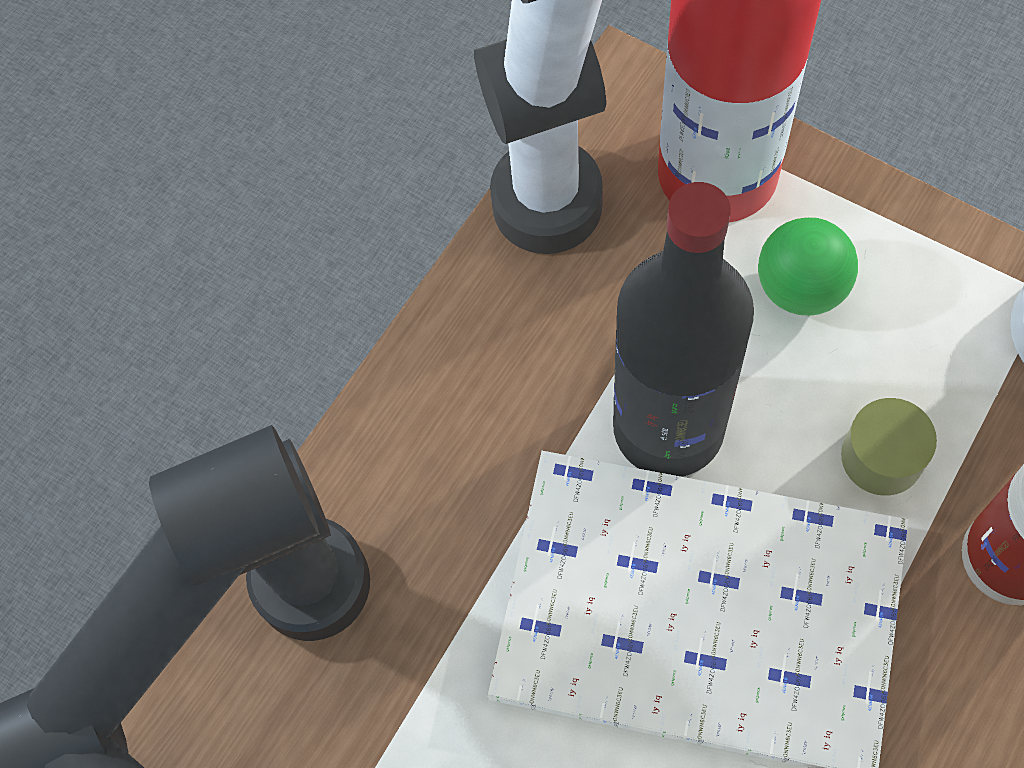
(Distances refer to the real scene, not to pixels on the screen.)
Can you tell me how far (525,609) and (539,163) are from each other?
0.948 ft

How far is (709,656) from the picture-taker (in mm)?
889

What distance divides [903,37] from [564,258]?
0.994 metres

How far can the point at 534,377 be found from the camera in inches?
38.74

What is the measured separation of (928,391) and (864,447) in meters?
0.085

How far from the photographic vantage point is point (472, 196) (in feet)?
5.805

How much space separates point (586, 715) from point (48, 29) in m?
1.392

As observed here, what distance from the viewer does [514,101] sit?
2.803ft

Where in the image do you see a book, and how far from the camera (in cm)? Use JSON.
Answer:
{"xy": [703, 613], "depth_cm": 90.0}

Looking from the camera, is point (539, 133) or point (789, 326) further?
point (789, 326)

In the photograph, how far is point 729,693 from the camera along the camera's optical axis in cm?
88.0

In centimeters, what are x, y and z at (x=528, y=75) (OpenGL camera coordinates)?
(0.9, 17.6, -81.0)

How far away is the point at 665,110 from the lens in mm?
948

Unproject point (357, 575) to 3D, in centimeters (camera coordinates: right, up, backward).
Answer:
(-9.8, -12.2, -90.3)

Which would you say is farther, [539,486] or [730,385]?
[539,486]

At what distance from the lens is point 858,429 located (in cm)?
91.7

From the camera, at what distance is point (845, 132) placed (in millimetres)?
1775

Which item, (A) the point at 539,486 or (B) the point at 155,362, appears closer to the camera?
(A) the point at 539,486

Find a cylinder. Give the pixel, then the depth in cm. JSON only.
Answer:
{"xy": [888, 446], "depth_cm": 91.1}
